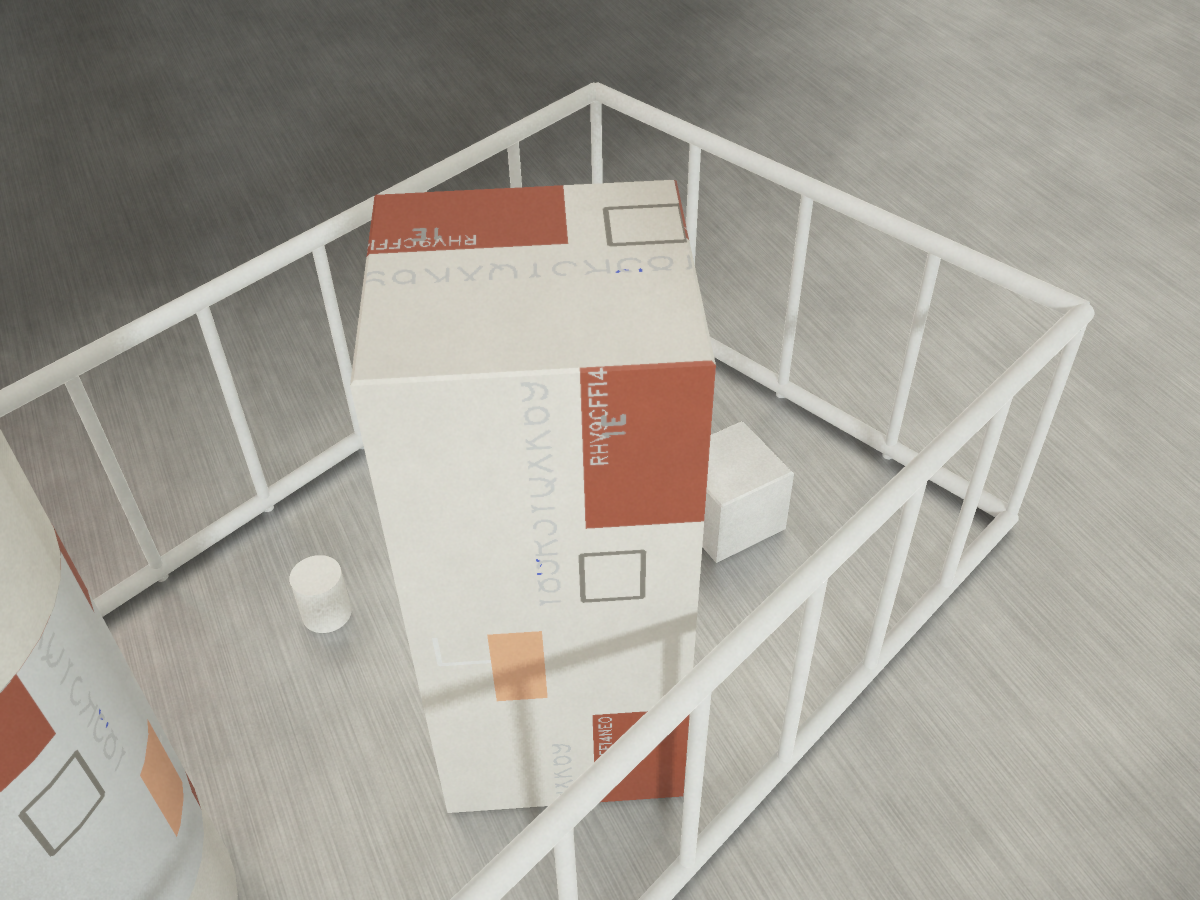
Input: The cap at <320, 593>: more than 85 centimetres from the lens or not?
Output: no
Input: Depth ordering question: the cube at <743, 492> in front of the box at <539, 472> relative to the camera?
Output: no
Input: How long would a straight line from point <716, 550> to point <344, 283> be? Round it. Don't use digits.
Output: twenty-five centimetres
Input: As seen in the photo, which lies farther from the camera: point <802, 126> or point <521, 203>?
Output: point <802, 126>
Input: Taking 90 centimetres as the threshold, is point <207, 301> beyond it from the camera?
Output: no
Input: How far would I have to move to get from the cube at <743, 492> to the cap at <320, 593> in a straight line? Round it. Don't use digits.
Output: sixteen centimetres
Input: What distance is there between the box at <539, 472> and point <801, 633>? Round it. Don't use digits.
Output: eleven centimetres
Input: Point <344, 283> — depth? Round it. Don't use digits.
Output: fifty-seven centimetres
